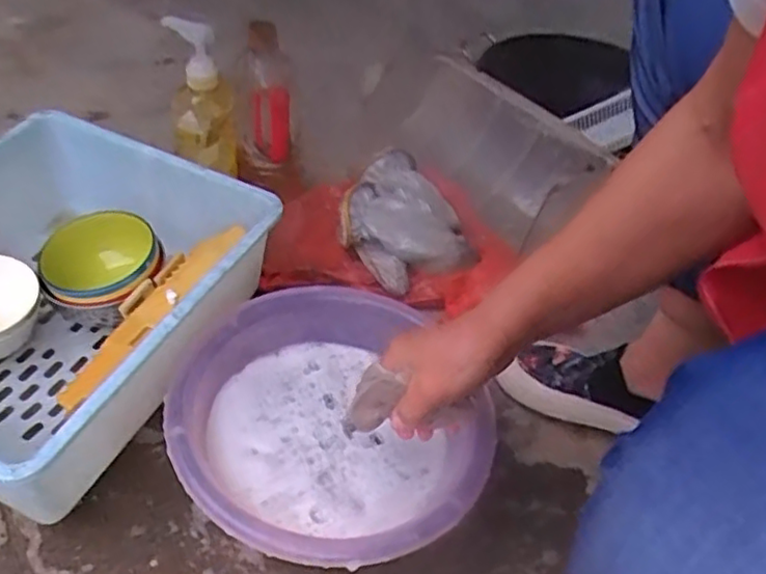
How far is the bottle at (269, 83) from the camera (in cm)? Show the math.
Edges: (267, 20), (272, 163)
True span: about 17.2 cm
Span in pixels = sqrt((272 - 267)^2 + (163 - 20)^2) = 143 px
Focal length: about 680 px
Distance = focal length * true span / span in pixels = 680 * 17.2 / 143 = 81.8 cm
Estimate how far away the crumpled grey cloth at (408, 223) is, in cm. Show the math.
Edges: (378, 155), (468, 265)
True span: about 18.4 cm
Span in pixels = sqrt((468 - 378)^2 + (265 - 155)^2) = 142 px
Distance = focal length * true span / span in pixels = 680 * 18.4 / 142 = 88.1 cm
